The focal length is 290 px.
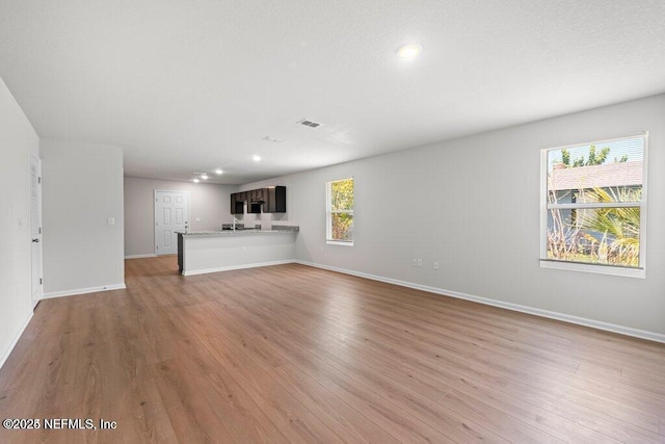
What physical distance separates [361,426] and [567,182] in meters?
3.67

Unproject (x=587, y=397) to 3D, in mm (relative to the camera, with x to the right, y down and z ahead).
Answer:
(1767, 1217, 1992)

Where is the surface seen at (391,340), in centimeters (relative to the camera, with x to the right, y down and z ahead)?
(59, 119, 290)

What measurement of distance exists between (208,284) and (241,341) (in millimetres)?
2789

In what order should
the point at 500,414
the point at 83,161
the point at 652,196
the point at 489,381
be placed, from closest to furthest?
the point at 500,414
the point at 489,381
the point at 652,196
the point at 83,161

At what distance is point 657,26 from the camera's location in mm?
1850

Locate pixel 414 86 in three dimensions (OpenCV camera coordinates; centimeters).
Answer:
(76, -126, 269)

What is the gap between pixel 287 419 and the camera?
1.76 meters

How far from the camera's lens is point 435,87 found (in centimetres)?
271

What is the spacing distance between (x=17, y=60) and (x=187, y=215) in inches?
305

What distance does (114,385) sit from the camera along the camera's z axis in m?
2.11

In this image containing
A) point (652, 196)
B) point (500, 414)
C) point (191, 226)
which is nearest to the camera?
point (500, 414)

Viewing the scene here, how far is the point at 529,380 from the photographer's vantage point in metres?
2.20

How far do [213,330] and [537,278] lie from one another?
3.98 m

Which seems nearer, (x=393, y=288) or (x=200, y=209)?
(x=393, y=288)

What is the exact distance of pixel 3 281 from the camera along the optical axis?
2510mm

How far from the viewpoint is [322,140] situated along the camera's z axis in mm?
4586

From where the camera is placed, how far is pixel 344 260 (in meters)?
6.42

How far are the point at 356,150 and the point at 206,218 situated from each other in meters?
6.87

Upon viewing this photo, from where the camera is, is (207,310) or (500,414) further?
(207,310)

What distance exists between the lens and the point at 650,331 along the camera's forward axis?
2932 millimetres

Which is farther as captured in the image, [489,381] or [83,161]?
[83,161]

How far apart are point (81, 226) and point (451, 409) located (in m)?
5.55
